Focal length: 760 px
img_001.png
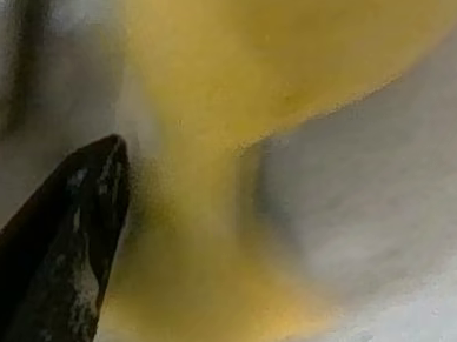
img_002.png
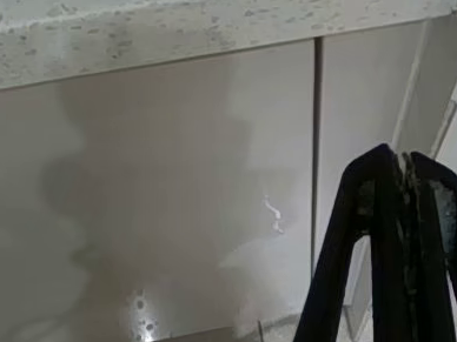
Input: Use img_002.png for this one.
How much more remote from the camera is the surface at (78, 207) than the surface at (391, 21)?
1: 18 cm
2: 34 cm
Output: 1
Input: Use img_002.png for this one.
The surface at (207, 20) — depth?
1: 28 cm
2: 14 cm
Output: 1
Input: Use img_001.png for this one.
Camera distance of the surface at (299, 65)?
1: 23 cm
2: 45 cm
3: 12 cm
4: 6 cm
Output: 3
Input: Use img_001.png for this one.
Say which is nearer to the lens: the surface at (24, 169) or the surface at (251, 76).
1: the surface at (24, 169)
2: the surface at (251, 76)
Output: 2
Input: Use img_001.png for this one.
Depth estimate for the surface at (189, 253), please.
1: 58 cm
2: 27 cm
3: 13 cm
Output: 3
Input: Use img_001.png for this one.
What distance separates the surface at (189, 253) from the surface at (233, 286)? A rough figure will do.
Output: 1 cm
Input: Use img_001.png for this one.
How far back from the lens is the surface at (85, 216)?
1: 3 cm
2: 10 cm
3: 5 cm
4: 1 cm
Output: 2
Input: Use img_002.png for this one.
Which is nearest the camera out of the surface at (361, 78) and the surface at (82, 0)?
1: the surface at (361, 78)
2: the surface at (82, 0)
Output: 2
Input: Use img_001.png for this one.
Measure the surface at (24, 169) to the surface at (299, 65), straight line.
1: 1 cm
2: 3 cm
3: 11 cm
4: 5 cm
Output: 4
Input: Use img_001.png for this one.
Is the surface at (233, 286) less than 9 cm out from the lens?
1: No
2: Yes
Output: 1
